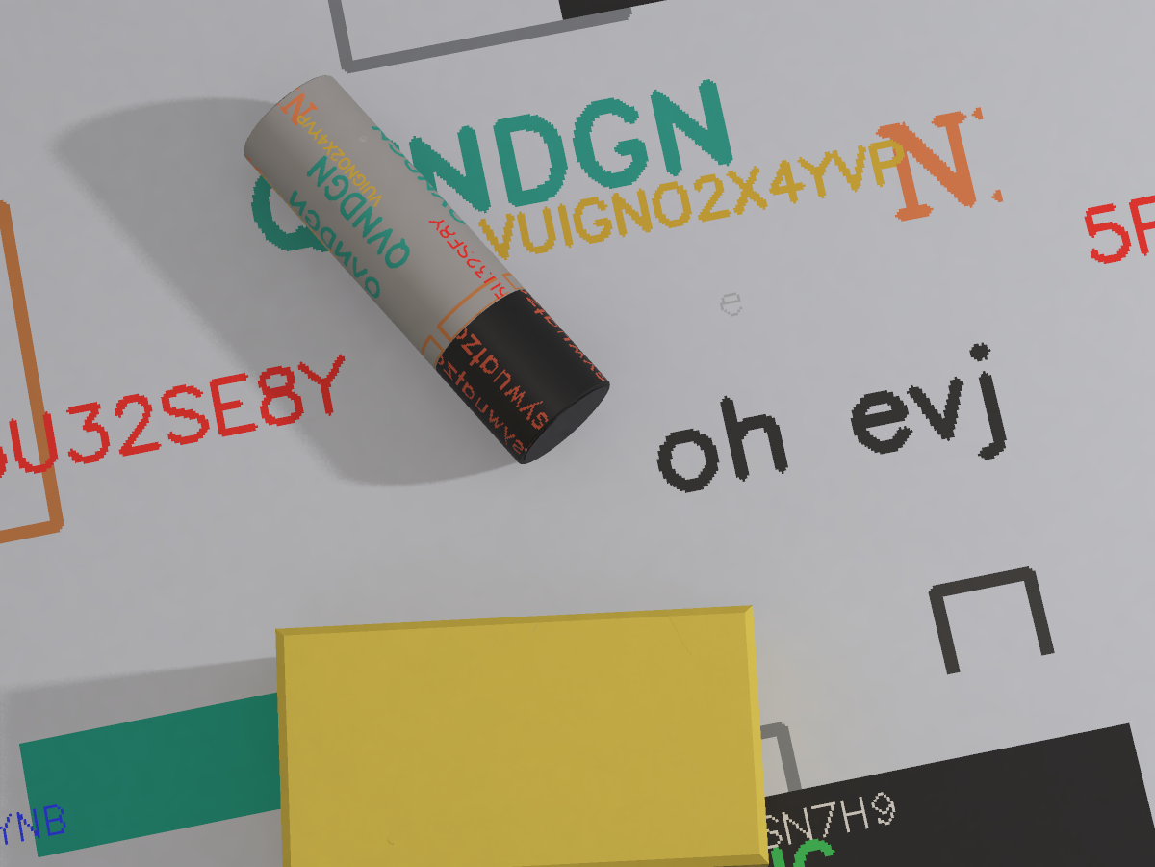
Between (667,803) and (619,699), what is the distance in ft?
0.054

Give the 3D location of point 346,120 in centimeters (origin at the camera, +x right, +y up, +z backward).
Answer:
(-3.5, 4.7, -54.5)

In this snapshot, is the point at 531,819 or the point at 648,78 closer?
the point at 531,819

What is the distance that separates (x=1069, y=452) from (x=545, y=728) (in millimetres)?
95

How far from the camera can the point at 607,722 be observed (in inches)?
20.35

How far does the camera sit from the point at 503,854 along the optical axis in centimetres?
51.2

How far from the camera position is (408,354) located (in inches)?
21.79

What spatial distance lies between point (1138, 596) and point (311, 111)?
0.475ft

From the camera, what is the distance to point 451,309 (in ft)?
1.760

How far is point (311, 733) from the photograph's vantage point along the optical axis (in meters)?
0.517

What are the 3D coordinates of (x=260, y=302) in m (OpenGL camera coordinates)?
(-0.049, 0.020, -0.555)

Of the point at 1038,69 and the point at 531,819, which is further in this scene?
the point at 1038,69

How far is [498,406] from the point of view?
1.757 feet

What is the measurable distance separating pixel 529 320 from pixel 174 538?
64mm

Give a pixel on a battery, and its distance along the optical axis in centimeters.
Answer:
[425,269], 53.8 centimeters

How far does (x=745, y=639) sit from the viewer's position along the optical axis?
0.520 metres

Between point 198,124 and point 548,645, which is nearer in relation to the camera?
point 548,645

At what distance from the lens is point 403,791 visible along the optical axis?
0.515 m
